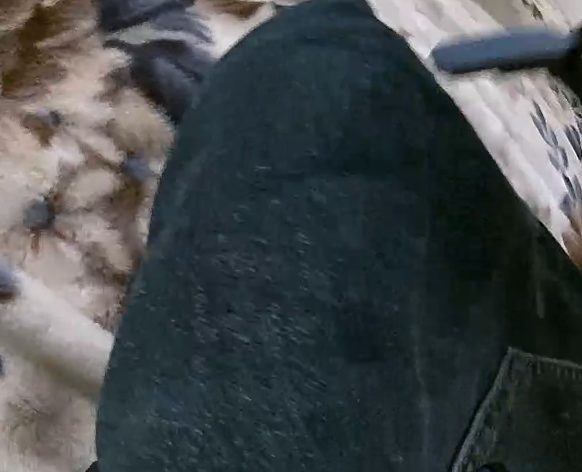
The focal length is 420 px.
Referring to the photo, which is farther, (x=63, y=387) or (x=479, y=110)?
(x=479, y=110)

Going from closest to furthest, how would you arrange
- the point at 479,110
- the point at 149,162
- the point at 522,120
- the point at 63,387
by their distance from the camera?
the point at 63,387, the point at 149,162, the point at 479,110, the point at 522,120

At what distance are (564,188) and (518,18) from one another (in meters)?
0.244

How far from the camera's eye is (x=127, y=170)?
122 millimetres

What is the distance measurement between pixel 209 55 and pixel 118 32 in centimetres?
3.5

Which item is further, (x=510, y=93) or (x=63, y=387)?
(x=510, y=93)

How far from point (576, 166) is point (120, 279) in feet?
1.286

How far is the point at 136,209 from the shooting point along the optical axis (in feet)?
0.392

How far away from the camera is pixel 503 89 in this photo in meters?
0.272

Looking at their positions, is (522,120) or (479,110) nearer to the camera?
(479,110)

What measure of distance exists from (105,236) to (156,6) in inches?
3.84

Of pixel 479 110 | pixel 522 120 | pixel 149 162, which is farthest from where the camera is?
pixel 522 120

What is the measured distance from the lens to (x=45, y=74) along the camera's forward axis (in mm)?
118

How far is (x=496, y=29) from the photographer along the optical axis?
322 mm

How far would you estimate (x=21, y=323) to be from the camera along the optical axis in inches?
3.60

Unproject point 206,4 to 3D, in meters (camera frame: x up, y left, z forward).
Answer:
(0.099, 0.033, 0.154)

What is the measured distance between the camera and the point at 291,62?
12.6 centimetres

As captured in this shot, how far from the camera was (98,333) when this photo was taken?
0.101 metres

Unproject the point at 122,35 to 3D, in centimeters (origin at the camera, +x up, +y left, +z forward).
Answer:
(7.7, 5.9, 13.4)

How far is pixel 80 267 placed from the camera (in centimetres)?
10.5

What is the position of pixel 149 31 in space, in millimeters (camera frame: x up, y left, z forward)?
(80, 51, 139)

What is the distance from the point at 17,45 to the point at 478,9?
1.156 feet
